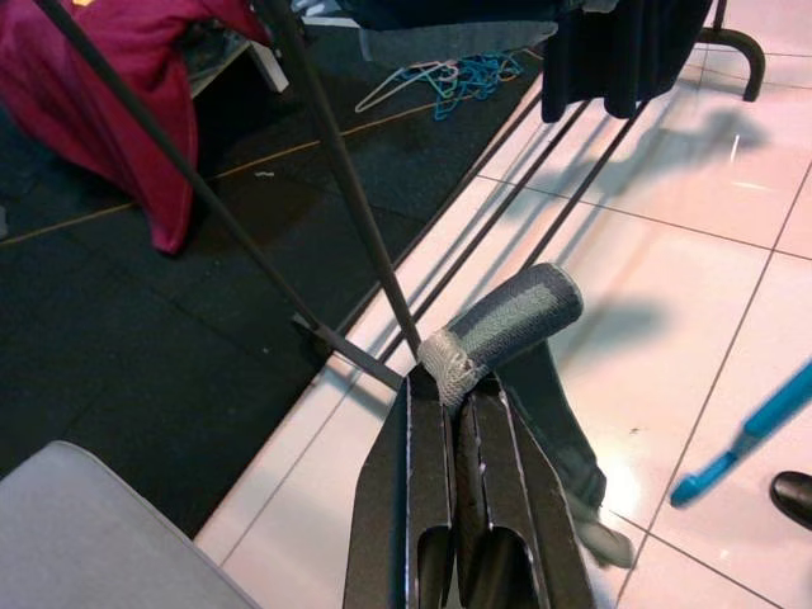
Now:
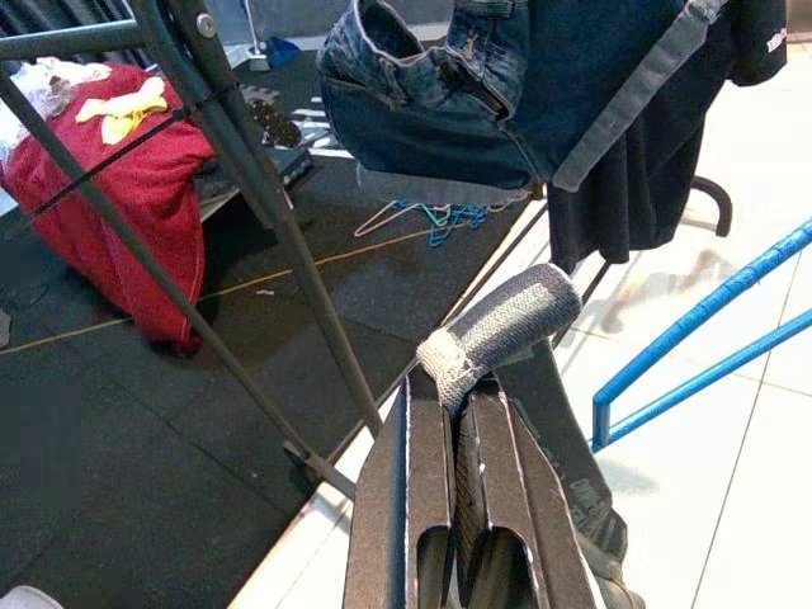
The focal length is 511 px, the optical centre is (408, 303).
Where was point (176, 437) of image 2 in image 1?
[186, 317]
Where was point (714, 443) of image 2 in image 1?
[721, 310]
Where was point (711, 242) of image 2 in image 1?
[735, 109]
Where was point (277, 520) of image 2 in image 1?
[290, 391]
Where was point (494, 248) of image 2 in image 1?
[502, 120]
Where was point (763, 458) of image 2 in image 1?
[767, 324]
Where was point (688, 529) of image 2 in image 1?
[687, 390]
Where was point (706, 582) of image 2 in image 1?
[700, 436]
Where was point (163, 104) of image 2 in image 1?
out of view
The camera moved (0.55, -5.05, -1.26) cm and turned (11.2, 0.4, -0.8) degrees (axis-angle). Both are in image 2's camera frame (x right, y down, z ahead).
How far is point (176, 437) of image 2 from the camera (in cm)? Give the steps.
In image 1: (186, 317)
Lens distortion: small
Without the rotation = (186, 317) rotated by (-11.2, -0.4, 0.8) degrees = (175, 416)
Disparity in y = 416 - 437 = -21 px
Pixels from centre = 416 - 303 = 113 px
Depth = (focal length * move down - pixels from centre * move ahead) / disparity = (511 * (-5.05) - 113 * (-1.26)) / (-21) = (-2580.55 - (-142.38)) / (-21) = -2438.17 / (-21) = 116.1 cm
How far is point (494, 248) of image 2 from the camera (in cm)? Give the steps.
In image 1: (502, 120)
Lens distortion: small
Without the rotation = (502, 120) rotated by (-11.2, -0.4, 0.8) degrees = (496, 228)
Disparity in y = 228 - 248 = -20 px
Pixels from centre = 228 - 303 = -75 px
Depth = (focal length * move down - pixels from centre * move ahead) / disparity = (511 * (-5.05) - (-75) * (-1.26)) / (-20) = (-2580.55 - 94.5) / (-20) = -2675.05 / (-20) = 133.8 cm
